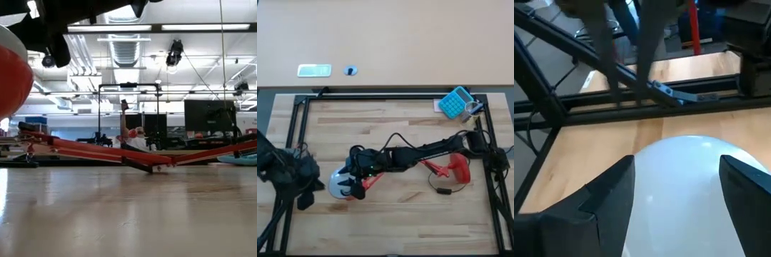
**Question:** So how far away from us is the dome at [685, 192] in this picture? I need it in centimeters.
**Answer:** 11.8 cm.

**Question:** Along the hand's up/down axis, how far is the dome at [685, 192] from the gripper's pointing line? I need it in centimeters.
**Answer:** 1.6 cm down in the tool frame.

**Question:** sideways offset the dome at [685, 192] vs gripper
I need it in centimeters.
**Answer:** It comes to 0.1 cm to the right.

